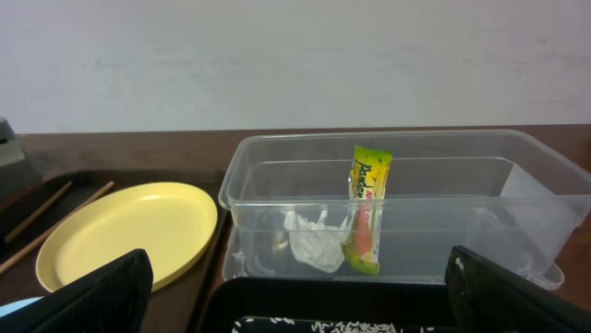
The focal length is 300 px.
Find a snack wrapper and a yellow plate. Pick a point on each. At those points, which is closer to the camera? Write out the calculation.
Snack wrapper: at (372, 161), depth: about 33.3 cm
Yellow plate: at (157, 216), depth: about 38.2 cm
Comparison: 33.3 < 38.2
Answer: snack wrapper
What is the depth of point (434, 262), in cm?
26.9
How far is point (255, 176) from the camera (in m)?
0.35
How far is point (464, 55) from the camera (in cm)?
53.3
